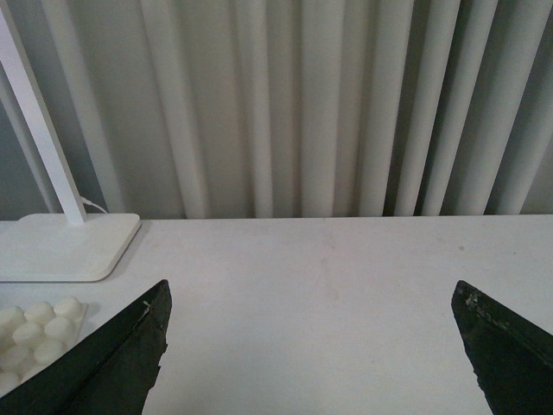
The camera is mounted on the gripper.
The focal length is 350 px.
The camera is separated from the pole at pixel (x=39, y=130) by 18 in.
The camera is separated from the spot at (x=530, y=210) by 25 in.
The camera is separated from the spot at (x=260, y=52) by 19 in.
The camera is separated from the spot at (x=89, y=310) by 17 in.
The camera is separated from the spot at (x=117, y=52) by 20 in.
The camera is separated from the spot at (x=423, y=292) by 17 in.
